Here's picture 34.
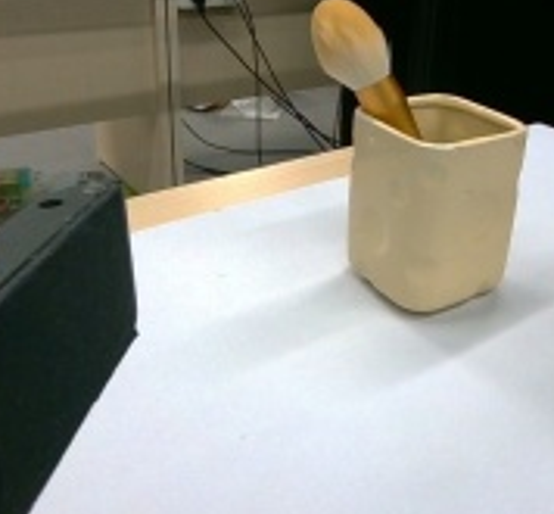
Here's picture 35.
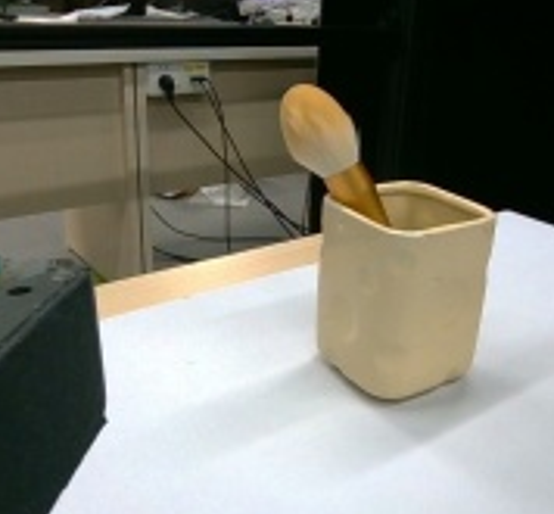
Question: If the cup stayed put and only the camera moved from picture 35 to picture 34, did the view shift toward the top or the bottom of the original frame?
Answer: the bottom

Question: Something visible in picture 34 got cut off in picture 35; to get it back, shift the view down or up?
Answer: down

